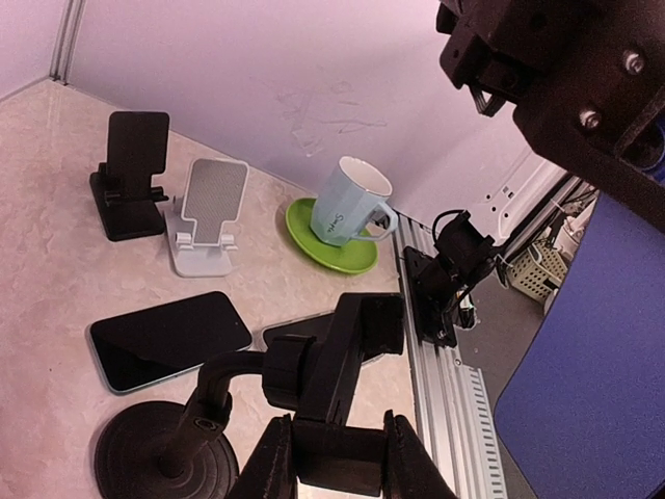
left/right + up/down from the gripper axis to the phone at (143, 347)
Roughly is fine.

Left 0.16 metres / down 0.11 metres.

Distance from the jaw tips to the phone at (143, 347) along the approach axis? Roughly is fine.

0.15 metres.

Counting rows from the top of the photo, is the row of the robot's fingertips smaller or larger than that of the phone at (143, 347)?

Larger.

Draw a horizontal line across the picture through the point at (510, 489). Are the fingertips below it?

No.

